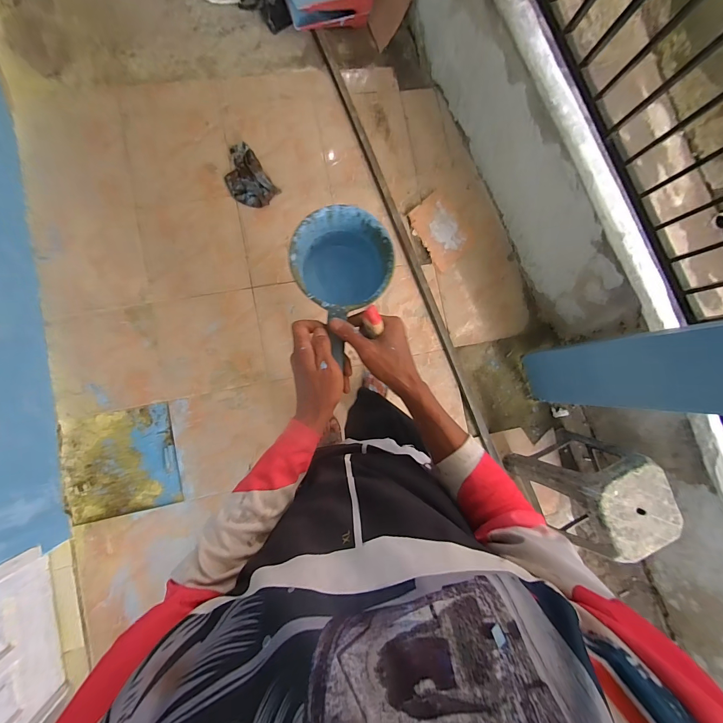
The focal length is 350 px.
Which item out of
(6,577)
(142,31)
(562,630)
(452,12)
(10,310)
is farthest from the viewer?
(142,31)

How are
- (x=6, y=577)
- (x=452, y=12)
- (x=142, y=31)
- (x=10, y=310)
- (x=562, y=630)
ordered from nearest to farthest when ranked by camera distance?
(x=562, y=630) < (x=6, y=577) < (x=10, y=310) < (x=452, y=12) < (x=142, y=31)

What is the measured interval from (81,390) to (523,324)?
186.8 cm

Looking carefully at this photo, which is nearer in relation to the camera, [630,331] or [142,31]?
[630,331]

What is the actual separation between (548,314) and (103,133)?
2.035 meters

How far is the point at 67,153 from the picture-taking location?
1.378m

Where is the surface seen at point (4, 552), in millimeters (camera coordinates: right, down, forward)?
(-1066, 570, 1030)

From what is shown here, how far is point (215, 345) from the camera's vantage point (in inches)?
56.17

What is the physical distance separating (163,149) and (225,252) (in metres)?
0.519

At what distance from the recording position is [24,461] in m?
1.152

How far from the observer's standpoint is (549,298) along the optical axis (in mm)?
1523

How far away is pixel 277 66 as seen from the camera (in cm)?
149.6

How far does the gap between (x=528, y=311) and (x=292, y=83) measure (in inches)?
57.14

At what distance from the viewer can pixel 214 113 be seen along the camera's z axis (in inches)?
58.02

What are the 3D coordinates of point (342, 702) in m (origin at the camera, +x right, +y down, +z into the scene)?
(-0.010, 0.182, 0.184)

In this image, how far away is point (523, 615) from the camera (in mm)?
235

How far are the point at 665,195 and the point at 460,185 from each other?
121.1 cm

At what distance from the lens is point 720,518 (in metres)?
1.153

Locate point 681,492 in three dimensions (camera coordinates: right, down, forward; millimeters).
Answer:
(1165, 477, 1259)

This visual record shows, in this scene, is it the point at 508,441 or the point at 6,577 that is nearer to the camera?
the point at 6,577

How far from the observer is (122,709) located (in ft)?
0.671

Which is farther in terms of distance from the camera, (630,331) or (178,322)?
(178,322)

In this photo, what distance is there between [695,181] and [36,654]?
136.59 inches
